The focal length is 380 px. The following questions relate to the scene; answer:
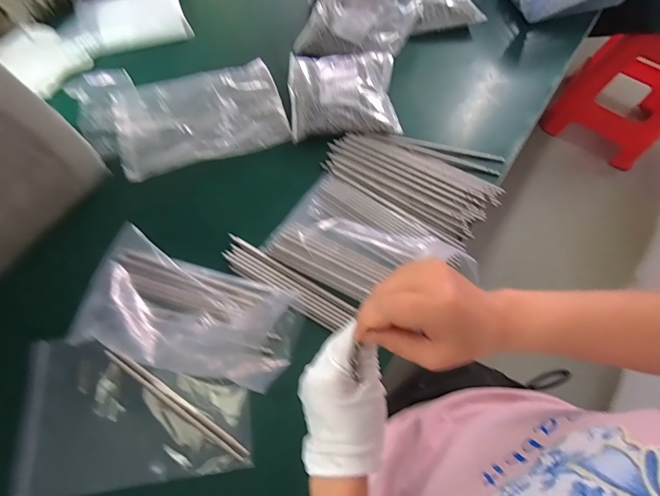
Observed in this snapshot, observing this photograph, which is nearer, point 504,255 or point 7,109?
point 7,109

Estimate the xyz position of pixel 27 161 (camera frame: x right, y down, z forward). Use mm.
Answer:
(-410, -117, 509)

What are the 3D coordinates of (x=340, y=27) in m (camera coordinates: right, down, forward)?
(0.021, -0.428, 0.730)

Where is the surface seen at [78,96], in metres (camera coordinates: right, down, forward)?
(-0.436, -0.262, 0.651)

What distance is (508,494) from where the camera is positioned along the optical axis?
23.9 centimetres

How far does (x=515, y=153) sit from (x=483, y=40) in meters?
0.302

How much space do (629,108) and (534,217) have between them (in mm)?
586

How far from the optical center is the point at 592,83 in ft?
4.527

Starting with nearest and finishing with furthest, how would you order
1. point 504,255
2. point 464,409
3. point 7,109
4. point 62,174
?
1. point 464,409
2. point 7,109
3. point 62,174
4. point 504,255

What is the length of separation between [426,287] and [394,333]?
4.2cm

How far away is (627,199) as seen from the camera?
5.092 feet

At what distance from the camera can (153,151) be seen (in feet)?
2.145

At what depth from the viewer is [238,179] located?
676 millimetres

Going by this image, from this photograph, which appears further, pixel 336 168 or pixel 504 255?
pixel 504 255

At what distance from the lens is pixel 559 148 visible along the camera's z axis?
1.542 m

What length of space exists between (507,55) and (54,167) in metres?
0.858

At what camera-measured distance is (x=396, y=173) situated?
0.640m

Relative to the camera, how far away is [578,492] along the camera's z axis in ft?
0.653

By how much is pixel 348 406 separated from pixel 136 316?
0.370 m

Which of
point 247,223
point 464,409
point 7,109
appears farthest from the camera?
point 247,223

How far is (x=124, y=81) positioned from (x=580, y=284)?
1.995 meters

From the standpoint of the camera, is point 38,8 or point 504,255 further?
point 504,255

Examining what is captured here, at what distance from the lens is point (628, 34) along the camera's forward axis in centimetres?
122.3
